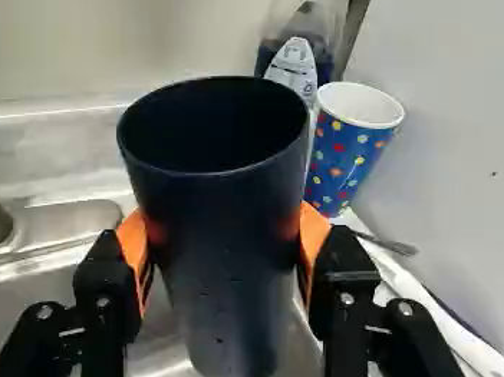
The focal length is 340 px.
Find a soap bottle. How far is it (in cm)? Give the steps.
Pixel: (302, 33)
Edges: (263, 32), (338, 45)
Size in pixels = sqrt((338 - 263)**2 + (45 - 32)**2) = 76 px
True size ~ 8.5 cm
Depth = focal length * true size / size in pixels = 340 * 8.5 / 76 = 38.0 cm
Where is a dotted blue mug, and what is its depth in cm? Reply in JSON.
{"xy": [359, 116], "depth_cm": 34.6}
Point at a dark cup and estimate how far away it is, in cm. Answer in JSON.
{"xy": [213, 148], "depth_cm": 18.4}
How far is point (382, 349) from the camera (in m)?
0.114
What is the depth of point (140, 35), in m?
0.376
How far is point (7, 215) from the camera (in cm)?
33.2
